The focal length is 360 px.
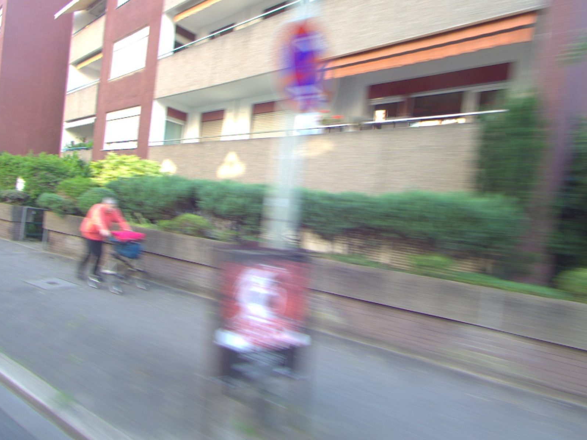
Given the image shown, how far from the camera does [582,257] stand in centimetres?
540

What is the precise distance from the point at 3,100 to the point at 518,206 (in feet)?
80.5

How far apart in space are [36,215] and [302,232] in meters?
9.14

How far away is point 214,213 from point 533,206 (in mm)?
4483

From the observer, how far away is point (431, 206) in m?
4.21

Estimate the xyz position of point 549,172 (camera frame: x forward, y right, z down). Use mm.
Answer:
(4849, 3385, -600)

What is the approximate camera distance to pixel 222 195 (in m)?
6.14

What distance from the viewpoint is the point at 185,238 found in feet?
19.8

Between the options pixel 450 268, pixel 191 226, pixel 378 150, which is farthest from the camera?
pixel 378 150

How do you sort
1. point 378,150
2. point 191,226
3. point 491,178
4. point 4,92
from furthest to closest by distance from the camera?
point 4,92 → point 378,150 → point 191,226 → point 491,178

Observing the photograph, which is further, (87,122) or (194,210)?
(87,122)

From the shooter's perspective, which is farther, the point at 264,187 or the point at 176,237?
the point at 264,187

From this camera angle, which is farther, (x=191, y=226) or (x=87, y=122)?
(x=87, y=122)

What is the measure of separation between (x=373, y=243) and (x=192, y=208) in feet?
12.0

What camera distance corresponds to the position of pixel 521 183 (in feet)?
15.4

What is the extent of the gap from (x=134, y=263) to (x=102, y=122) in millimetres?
11386

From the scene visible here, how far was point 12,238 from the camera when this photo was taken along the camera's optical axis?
9498mm

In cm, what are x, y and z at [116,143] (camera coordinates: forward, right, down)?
(1424, -697, -289)

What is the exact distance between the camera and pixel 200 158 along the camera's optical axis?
396 inches

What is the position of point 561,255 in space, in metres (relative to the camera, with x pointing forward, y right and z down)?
(5.71, 4.19, 0.54)

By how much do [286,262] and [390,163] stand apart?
4447 mm

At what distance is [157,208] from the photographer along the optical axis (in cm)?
667

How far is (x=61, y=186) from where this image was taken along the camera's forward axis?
337 inches
